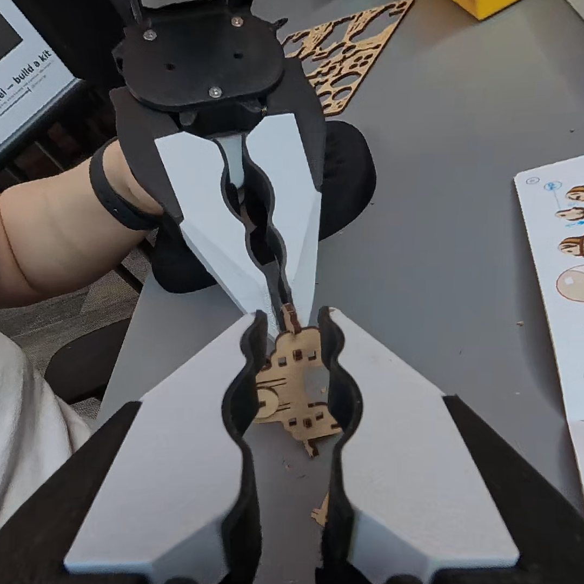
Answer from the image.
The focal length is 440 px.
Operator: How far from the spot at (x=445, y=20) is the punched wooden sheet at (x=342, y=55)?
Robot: roughly 0.098 metres
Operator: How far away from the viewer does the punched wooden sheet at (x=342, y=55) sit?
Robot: Roughly 0.468 metres from the viewpoint.
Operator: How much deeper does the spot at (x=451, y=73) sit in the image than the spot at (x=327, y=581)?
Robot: 0.201 metres farther.
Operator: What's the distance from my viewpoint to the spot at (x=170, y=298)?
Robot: It's roughly 0.338 metres from the lens.
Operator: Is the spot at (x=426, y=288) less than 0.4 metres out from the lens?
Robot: yes
